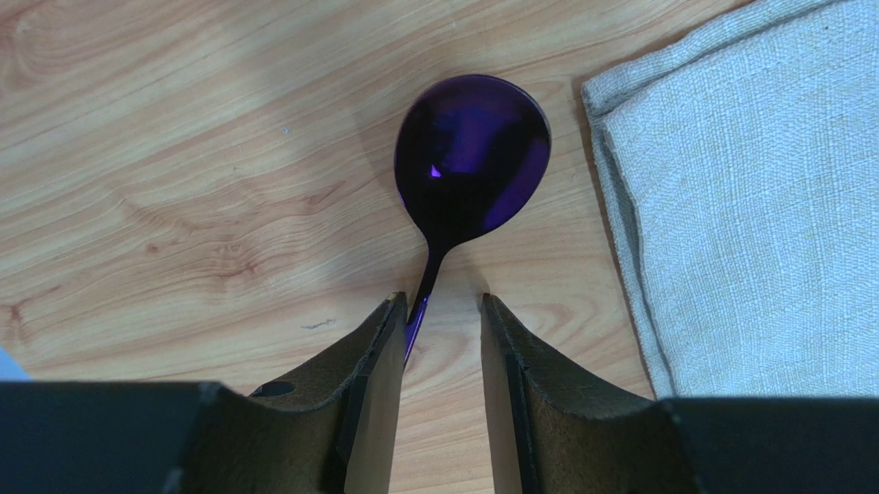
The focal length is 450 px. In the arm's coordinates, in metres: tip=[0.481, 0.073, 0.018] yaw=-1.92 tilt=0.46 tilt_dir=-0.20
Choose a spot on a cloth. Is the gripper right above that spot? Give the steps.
Cloth: at (733, 119)
Spot straight below the gripper: (444, 302)
Gap right in the image ≈ 0.077 m
Gap up in the image ≈ 0.063 m
Image right, in the arm's axes = (cos(yaw), sin(yaw)) = (cos(-1.92), sin(-1.92)) = (-0.342, -0.940)
Image up, in the arm's axes = (-sin(yaw), cos(yaw)) = (0.940, -0.342)
Move = gap right * image right + gap up * image up = 0.077 * (-0.342, -0.940) + 0.063 * (0.940, -0.342) = (0.033, -0.094) m
New position = tip + move = (0.481, 0.073) + (0.033, -0.094) = (0.514, -0.021) m
Length of the move = sqrt(0.033^2 + (-0.094)^2) = 0.100 m
Lined up (within 0.02 m)? 0.100 >= 0.02, so no
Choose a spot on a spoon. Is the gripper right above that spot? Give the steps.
Spoon: at (471, 158)
Spot straight below the gripper: (444, 302)
Gap right in the image ≈ 0.007 m
Gap up in the image ≈ 0.054 m
Image right, in the arm's axes = (cos(yaw), sin(yaw)) = (cos(-1.92), sin(-1.92)) = (-0.342, -0.940)
Image up, in the arm's axes = (-sin(yaw), cos(yaw)) = (0.940, -0.342)
Move = gap right * image right + gap up * image up = 0.007 * (-0.342, -0.940) + 0.054 * (0.940, -0.342) = (0.048, -0.025) m
New position = tip + move = (0.481, 0.073) + (0.048, -0.025) = (0.529, 0.048) m
Length of the move = sqrt(0.048^2 + (-0.025)^2) = 0.054 m
Lined up (within 0.02 m)? 0.054 >= 0.02, so no
